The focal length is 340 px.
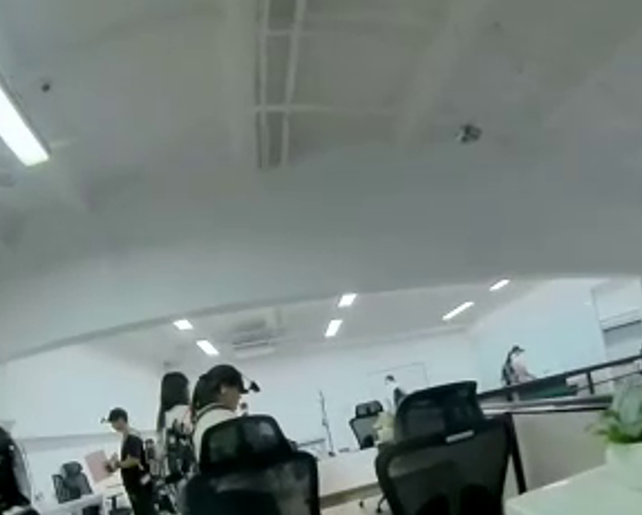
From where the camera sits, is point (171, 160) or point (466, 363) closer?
point (171, 160)

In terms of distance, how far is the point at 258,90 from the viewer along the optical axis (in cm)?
256.7

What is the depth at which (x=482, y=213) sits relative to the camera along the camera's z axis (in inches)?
129.86

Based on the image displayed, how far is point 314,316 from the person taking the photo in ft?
16.29

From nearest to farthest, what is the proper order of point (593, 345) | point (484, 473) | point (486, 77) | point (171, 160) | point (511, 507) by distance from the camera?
point (511, 507)
point (484, 473)
point (486, 77)
point (171, 160)
point (593, 345)

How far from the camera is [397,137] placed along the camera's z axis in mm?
3352

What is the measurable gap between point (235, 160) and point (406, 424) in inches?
114.67

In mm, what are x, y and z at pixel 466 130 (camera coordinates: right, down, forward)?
(1000, -976, 2422)

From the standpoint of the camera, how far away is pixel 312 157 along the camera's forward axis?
132.87 inches

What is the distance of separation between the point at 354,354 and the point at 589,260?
3.41m

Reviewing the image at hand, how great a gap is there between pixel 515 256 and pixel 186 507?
3.46 m

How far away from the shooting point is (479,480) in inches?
34.11

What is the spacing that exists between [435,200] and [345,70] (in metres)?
1.41

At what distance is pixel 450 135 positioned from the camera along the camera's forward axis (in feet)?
11.14

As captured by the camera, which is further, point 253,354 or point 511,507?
point 253,354

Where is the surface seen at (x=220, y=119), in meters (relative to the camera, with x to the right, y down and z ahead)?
(-0.811, -1.120, 2.873)

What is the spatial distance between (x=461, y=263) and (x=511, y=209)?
35.73 inches

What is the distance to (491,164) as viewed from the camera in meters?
3.50

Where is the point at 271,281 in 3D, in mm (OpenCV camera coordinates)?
(-408, 184, 2895)

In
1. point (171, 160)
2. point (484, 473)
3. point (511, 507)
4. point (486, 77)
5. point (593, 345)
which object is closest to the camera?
point (511, 507)

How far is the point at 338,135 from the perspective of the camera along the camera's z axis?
328.9 cm

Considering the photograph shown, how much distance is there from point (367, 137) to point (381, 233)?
3.155 feet

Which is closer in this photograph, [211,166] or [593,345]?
[211,166]
